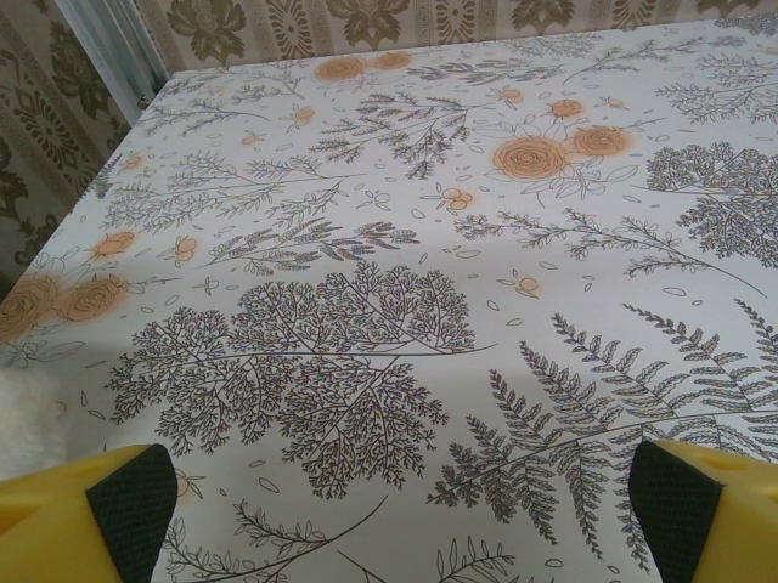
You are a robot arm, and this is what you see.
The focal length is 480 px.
- jaw tip to the white plush toy at (30,428) distance: 11.5 cm.
